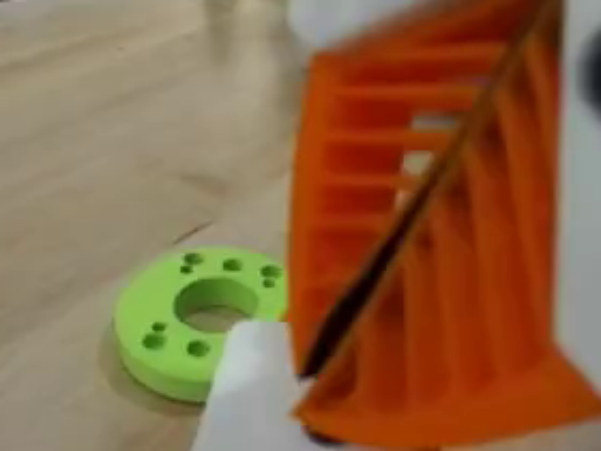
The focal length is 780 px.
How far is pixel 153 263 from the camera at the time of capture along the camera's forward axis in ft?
1.304

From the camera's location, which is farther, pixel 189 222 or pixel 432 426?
pixel 189 222

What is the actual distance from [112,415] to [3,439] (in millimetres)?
41

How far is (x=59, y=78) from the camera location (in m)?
0.582

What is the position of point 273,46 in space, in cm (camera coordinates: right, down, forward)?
(-2.0, -14.6, 65.1)

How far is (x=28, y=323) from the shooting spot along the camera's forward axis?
0.391 m

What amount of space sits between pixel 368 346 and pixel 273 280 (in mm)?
264

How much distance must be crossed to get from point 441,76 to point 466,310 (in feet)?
0.139

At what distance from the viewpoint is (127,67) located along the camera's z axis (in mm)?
601

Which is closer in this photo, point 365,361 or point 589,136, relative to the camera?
point 589,136

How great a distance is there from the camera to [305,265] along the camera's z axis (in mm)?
149

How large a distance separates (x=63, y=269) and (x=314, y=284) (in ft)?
0.984

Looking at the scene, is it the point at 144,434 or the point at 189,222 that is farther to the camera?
the point at 189,222

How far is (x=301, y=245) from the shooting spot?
0.491 feet

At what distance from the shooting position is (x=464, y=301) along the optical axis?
0.116 metres

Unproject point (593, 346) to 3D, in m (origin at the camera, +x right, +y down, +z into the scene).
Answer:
(0.034, 0.014, 0.086)

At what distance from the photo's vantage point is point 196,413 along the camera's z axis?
0.351 meters

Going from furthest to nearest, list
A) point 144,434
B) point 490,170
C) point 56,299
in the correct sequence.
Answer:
point 56,299 → point 144,434 → point 490,170

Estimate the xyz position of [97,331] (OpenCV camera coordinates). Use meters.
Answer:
(-0.093, 0.050, 0.388)

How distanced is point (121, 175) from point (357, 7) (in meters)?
0.373

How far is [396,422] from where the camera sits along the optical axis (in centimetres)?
12.1

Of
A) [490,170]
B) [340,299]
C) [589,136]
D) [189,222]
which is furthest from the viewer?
[189,222]

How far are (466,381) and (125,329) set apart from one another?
26.9 centimetres
